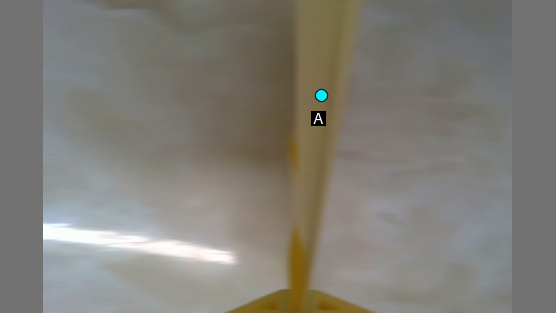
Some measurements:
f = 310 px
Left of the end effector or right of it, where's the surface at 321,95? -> Right
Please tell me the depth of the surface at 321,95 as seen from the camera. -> Roughly 0.15 m
